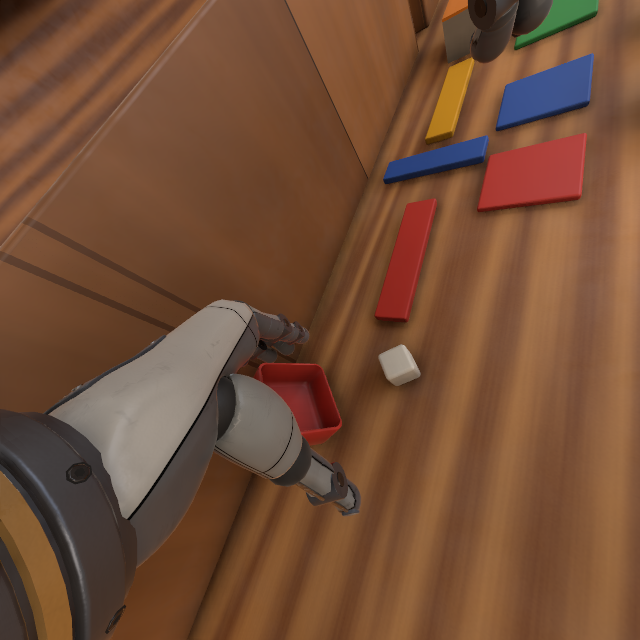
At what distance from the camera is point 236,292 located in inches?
10.83

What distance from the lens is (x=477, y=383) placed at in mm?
240

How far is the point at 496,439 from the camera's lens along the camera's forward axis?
216mm

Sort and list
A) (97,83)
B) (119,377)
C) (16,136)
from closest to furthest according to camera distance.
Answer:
1. (119,377)
2. (16,136)
3. (97,83)

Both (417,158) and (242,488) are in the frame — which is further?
(417,158)

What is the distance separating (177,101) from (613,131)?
1.404 feet

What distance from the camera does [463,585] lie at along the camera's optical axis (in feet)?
0.623

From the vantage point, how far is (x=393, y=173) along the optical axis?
41.2cm

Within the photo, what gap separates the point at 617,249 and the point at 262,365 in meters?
0.341

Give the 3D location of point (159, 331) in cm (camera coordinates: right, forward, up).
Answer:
(-13.6, 22.1, -1.0)

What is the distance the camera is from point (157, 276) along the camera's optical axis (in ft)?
0.707

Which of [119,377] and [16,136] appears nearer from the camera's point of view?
[119,377]

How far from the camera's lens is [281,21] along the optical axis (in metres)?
0.282

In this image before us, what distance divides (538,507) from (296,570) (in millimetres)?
218

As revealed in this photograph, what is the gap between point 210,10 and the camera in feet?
0.738

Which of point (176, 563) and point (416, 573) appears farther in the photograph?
point (176, 563)

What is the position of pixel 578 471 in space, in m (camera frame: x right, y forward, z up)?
(0.182, 0.185, -0.107)

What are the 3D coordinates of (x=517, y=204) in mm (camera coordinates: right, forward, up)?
(217, 288, 127)

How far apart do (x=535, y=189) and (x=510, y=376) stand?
20.9 centimetres

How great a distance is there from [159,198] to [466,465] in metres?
0.334

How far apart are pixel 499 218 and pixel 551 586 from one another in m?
0.321

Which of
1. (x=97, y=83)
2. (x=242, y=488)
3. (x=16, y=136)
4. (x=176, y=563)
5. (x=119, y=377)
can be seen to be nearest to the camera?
(x=119, y=377)

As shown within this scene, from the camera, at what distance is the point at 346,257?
40.3cm
